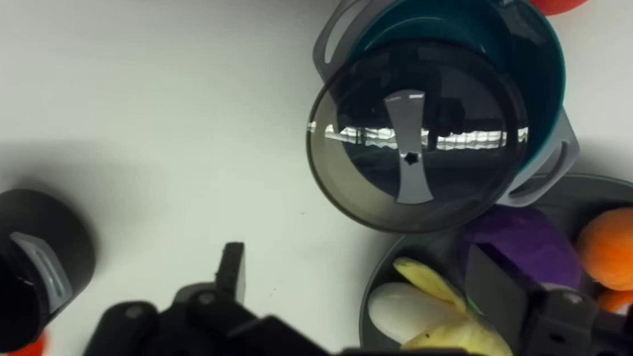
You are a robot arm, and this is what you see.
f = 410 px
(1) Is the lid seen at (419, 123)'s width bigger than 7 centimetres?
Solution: yes
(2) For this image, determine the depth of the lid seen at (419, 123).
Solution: Looks like 0.209 metres.
